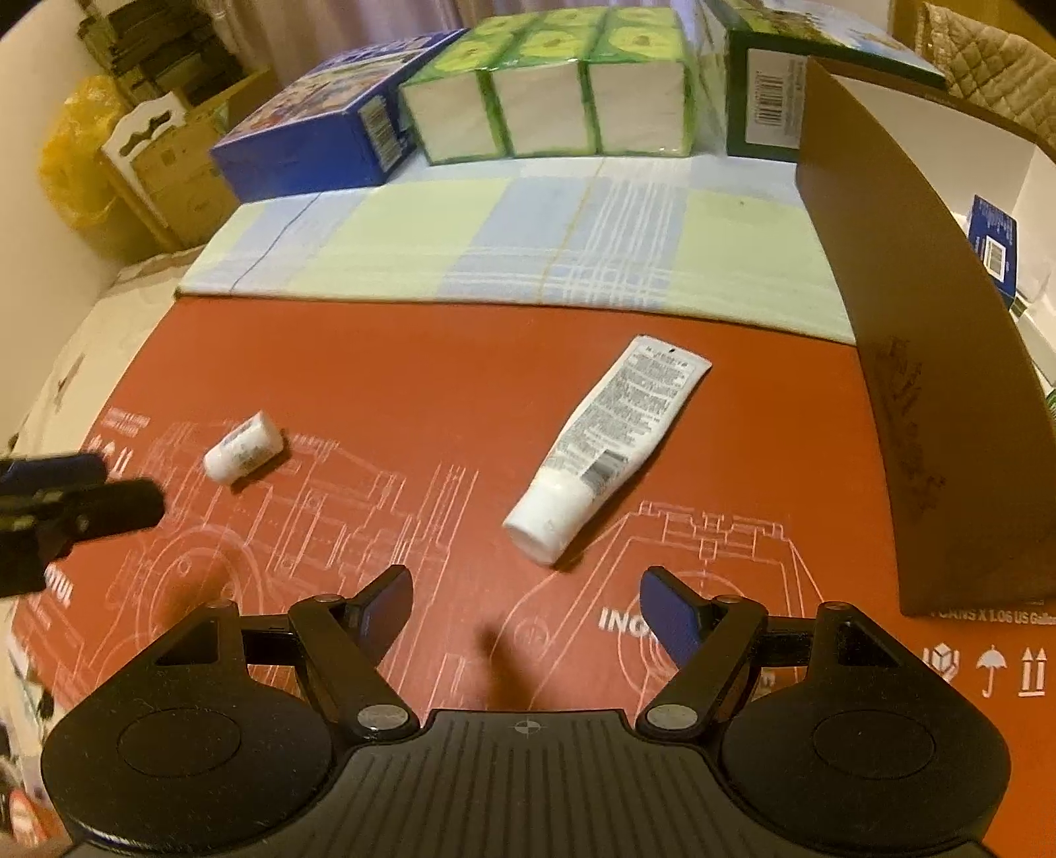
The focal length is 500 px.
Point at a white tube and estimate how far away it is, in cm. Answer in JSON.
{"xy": [621, 421], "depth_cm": 23.0}
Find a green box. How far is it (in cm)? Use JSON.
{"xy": [639, 58], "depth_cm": 28.4}
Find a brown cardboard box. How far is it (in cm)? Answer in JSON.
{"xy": [892, 156], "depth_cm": 15.3}
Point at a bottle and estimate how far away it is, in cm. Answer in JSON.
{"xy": [251, 445], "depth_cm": 25.6}
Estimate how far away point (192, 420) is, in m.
0.311
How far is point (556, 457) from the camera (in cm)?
21.5
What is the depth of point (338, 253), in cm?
36.8
